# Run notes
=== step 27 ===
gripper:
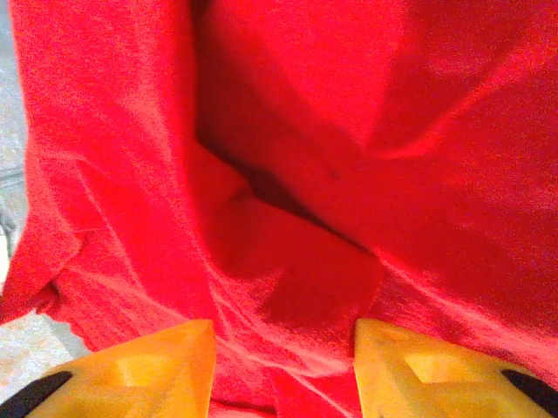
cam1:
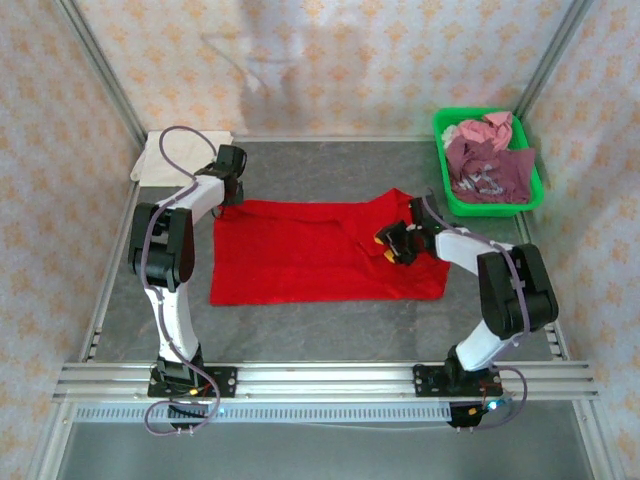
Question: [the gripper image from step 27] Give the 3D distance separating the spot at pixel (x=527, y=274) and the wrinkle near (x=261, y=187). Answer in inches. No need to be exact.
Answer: 3 inches.

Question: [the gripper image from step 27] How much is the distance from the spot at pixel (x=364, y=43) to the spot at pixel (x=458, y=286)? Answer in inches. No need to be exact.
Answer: 2 inches.

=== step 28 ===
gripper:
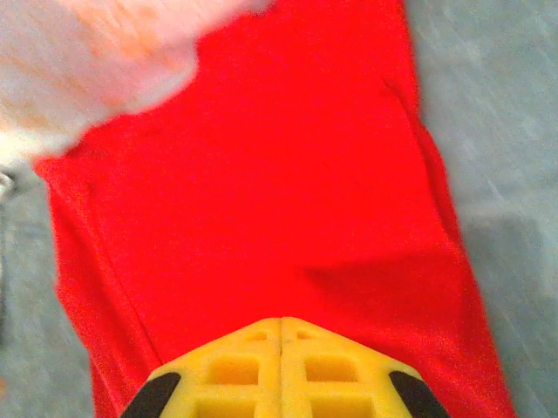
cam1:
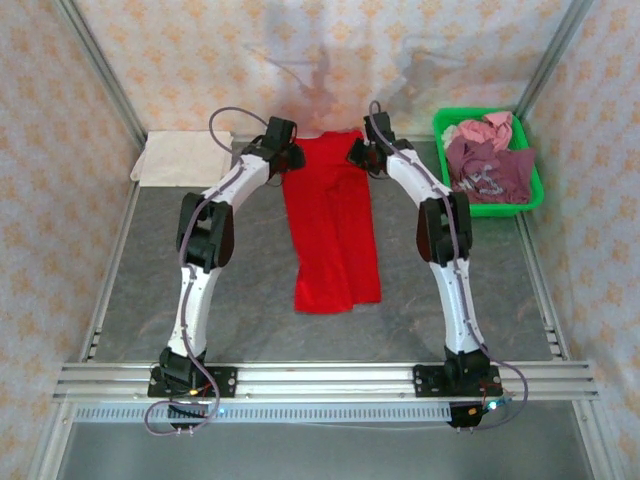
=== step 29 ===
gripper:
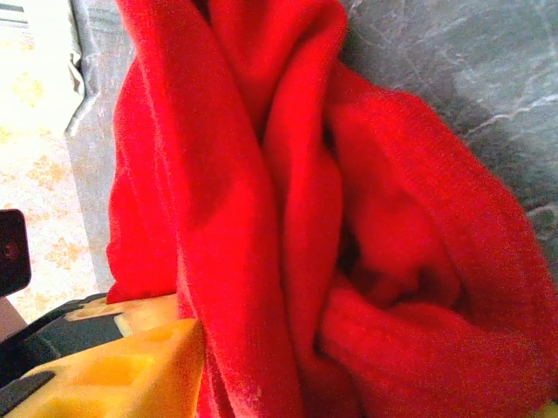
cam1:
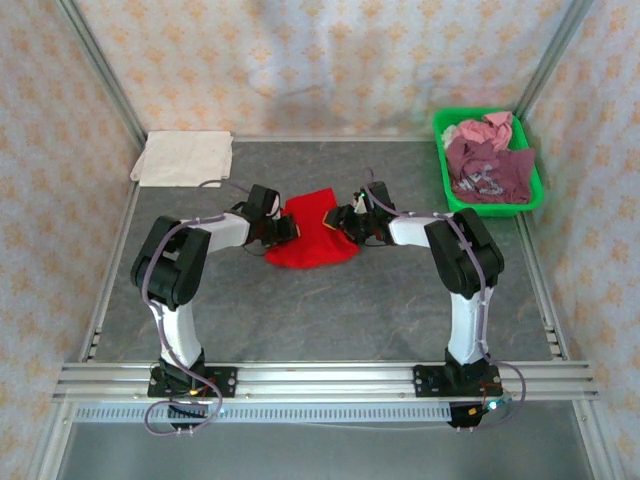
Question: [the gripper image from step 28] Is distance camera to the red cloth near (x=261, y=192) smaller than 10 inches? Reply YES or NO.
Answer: YES.

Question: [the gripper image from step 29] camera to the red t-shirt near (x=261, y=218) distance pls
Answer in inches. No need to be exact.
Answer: 3 inches.

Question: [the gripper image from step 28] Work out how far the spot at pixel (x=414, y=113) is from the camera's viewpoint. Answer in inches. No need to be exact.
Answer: 6 inches.

